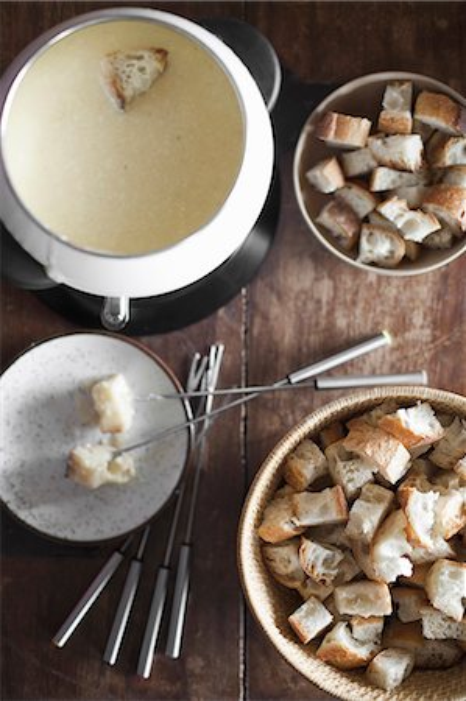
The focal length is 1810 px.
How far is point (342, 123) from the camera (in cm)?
141.9
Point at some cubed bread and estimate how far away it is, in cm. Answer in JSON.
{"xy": [391, 549], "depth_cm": 135.9}
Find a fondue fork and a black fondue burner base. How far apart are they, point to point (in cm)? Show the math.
Fondue fork: pixel (279, 383), depth ≈ 146.0 cm
Black fondue burner base: pixel (187, 296), depth ≈ 146.6 cm
Offset in the image plane ≈ 10.3 cm
Depth offset = 146.6 - 146.0 = 0.6 cm
Total distance = √(offset in the image plane² + depth offset²) = √(10.3² + 0.6²) = 10.3 cm
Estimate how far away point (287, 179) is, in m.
1.48
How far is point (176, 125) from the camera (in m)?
1.31
